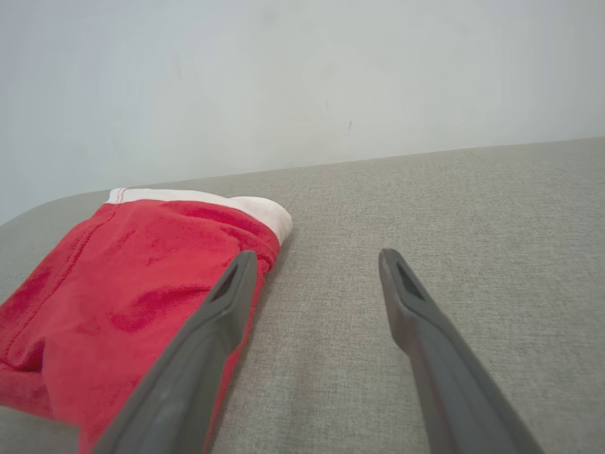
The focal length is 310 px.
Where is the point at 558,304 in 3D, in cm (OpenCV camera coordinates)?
(13.5, 4.0, 14.5)

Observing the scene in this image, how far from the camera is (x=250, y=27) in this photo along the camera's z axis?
0.49m

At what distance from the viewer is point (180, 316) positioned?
0.16m

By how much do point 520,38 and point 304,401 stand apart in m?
0.52

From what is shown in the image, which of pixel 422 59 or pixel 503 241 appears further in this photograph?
pixel 422 59

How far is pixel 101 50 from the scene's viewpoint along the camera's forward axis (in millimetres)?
561

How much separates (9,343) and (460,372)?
0.736ft

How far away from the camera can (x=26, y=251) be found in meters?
0.35

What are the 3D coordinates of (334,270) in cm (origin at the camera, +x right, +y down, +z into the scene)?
(2.3, 2.9, 20.7)

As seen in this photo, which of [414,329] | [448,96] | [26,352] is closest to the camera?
[414,329]

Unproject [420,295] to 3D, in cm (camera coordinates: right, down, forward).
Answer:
(3.5, 2.0, 8.6)

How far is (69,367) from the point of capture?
14.1 centimetres

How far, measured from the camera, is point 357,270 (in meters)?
0.20

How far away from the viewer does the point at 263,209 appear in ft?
0.75

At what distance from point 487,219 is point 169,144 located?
0.59 meters

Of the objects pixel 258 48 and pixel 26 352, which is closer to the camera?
pixel 26 352

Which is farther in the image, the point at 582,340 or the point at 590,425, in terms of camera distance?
the point at 582,340

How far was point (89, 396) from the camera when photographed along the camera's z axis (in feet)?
0.44

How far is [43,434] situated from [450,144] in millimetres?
567

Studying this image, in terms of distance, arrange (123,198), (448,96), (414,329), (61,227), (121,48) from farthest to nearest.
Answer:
(121,48)
(448,96)
(61,227)
(123,198)
(414,329)

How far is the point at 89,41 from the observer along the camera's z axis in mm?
557

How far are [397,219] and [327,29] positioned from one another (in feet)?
1.18

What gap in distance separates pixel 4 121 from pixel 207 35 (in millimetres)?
530
